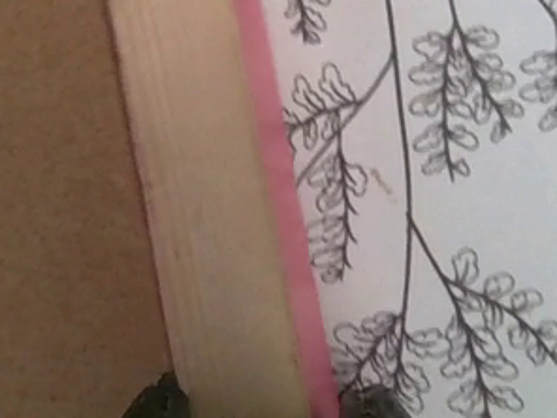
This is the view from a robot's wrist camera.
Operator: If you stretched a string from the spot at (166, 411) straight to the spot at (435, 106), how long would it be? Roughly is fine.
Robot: about 5 cm
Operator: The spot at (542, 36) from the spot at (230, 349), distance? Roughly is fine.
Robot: about 5 cm
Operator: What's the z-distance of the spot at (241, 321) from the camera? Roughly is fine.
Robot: about 10 cm
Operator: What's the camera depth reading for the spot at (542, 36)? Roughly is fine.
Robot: about 10 cm
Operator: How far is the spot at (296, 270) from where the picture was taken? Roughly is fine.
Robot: about 10 cm
